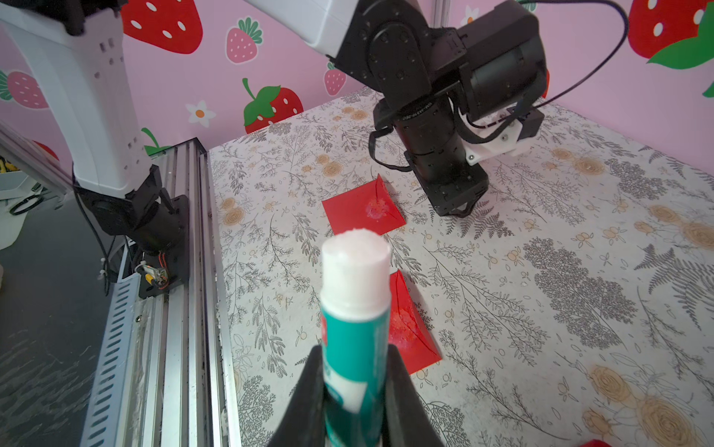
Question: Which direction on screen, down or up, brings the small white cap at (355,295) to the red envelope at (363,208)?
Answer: up

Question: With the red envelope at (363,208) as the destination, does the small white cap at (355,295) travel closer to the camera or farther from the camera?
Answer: farther

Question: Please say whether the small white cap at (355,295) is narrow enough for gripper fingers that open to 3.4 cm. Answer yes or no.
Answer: yes

